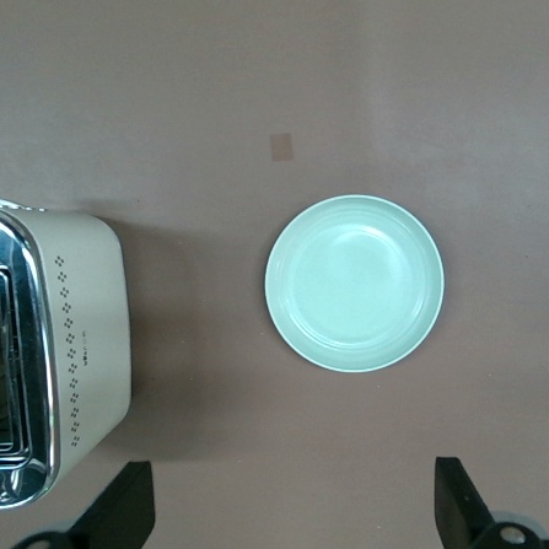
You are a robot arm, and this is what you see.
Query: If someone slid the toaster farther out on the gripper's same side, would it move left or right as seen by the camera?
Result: left
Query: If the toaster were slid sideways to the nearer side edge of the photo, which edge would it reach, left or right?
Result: left
